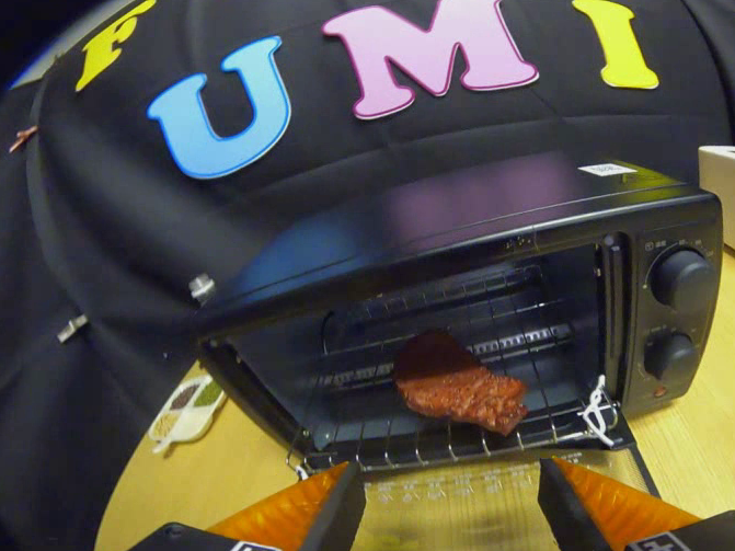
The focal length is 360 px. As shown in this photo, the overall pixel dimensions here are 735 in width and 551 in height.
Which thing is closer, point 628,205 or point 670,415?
point 628,205

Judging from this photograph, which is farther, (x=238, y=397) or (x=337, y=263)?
(x=238, y=397)

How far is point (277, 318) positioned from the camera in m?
0.18

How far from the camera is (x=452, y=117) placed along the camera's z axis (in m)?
0.59

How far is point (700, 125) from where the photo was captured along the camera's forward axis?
1.573 ft

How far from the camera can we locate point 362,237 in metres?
0.22

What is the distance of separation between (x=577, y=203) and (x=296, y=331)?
242 millimetres

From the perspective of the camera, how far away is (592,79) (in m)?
0.51

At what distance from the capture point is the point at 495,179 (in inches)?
9.90

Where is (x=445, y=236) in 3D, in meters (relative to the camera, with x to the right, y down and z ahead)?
(0.036, -0.022, 0.165)

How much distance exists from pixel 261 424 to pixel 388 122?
1.921 ft

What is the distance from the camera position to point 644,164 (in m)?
0.55

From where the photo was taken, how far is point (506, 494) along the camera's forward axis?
0.625 feet

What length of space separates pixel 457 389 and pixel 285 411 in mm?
133

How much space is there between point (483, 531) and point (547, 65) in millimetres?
794

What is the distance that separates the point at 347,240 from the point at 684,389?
259mm

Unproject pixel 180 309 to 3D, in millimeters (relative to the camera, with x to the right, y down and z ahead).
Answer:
(-452, 73, 772)

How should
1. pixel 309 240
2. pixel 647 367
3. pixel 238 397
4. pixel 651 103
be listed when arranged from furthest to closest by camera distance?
pixel 651 103 → pixel 309 240 → pixel 238 397 → pixel 647 367

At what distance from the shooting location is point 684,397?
18.6 cm

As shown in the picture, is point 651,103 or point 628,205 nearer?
point 628,205

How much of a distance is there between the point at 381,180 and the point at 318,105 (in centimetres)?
21.3

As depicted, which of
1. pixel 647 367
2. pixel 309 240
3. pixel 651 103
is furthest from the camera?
pixel 651 103

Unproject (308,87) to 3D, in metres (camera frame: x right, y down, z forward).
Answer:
(-0.133, -0.411, 0.589)
